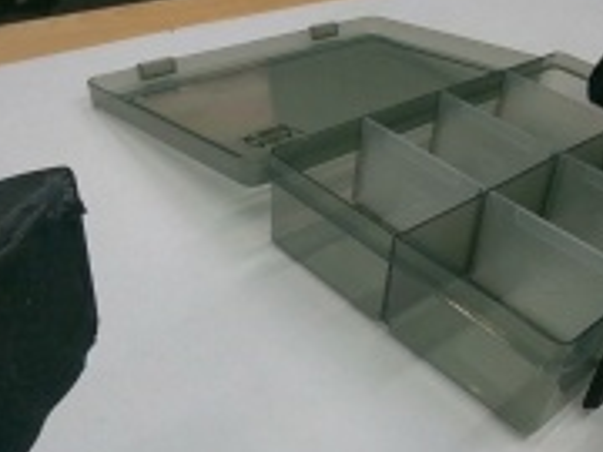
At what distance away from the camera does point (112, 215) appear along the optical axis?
299mm

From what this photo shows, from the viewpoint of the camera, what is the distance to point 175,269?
0.28 metres

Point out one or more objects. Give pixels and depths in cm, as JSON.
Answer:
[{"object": "box", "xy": [484, 242], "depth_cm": 26.2}]

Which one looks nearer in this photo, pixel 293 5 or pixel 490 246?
pixel 490 246

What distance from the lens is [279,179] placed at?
262mm

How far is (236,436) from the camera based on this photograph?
0.702ft

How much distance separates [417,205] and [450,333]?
72 mm

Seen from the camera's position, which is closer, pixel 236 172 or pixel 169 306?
pixel 169 306

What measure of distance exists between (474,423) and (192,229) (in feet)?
0.44

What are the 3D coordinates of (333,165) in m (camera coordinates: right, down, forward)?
(0.014, -0.025, 0.298)

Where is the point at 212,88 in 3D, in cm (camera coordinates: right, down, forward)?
(-4.5, -7.2, 39.2)

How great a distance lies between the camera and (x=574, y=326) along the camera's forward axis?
0.796 ft

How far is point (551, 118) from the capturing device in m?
0.33

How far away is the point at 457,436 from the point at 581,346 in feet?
0.16

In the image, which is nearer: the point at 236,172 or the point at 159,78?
the point at 236,172

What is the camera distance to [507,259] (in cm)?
25.7

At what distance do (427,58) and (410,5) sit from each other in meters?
0.11

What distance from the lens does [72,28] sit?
495 mm
